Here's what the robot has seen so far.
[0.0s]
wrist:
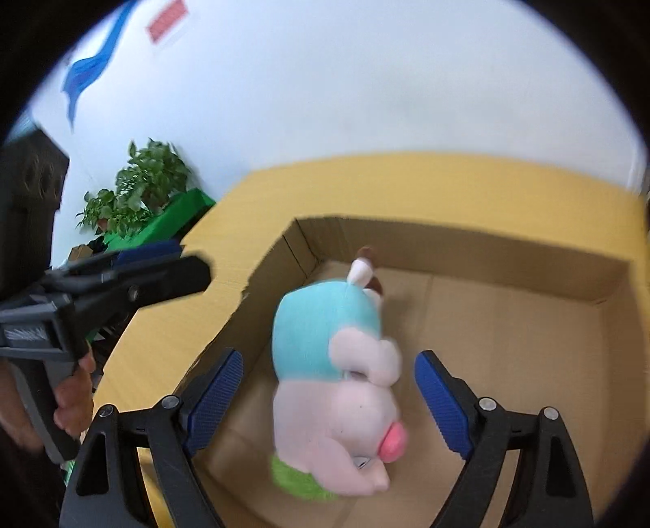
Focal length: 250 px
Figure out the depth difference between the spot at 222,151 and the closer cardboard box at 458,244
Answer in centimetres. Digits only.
54.9
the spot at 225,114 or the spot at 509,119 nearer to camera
spot at 509,119
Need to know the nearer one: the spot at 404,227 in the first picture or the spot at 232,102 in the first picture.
spot at 404,227 in the first picture
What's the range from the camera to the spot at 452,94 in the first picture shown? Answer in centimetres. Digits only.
42.6
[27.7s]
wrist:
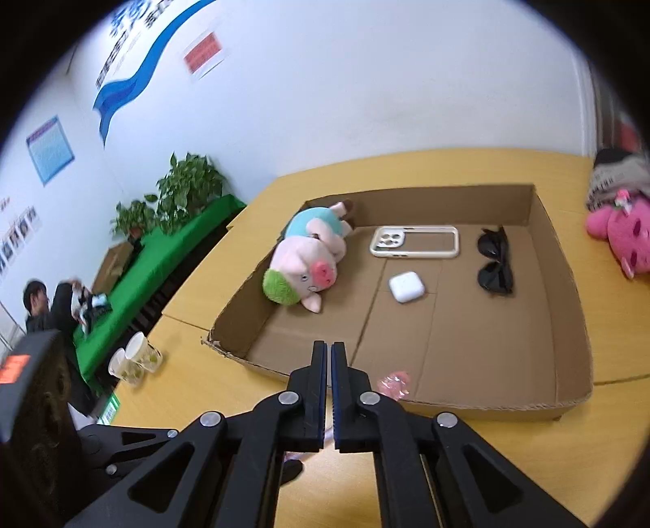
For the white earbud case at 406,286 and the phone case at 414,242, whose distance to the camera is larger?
phone case
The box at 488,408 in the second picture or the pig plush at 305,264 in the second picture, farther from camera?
pig plush
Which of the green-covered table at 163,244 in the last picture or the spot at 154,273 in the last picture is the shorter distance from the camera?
spot at 154,273 in the last picture
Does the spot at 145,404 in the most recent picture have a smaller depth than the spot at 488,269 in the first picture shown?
No
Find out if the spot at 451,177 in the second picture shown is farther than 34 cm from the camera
Yes
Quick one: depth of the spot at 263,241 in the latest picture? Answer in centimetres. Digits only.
63.5
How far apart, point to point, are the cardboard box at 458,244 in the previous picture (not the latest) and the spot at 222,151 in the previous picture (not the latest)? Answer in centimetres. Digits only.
91.1
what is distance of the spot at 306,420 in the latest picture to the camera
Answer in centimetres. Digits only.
7.3
